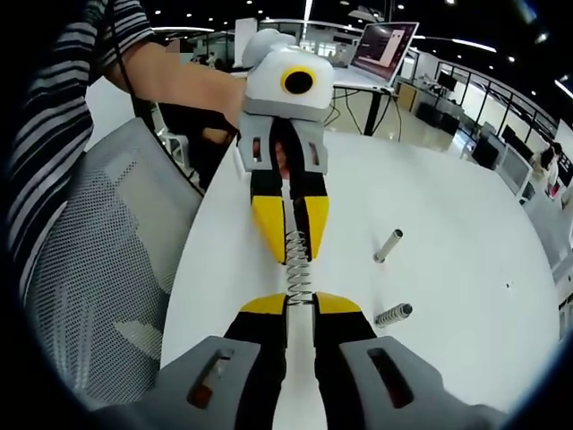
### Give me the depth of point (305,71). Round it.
4 inches from the camera.

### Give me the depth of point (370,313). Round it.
7 inches from the camera.

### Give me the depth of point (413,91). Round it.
128 inches from the camera.

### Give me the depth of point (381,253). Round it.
8 inches from the camera.

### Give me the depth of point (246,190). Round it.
12 inches from the camera.

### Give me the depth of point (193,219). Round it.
11 inches from the camera.

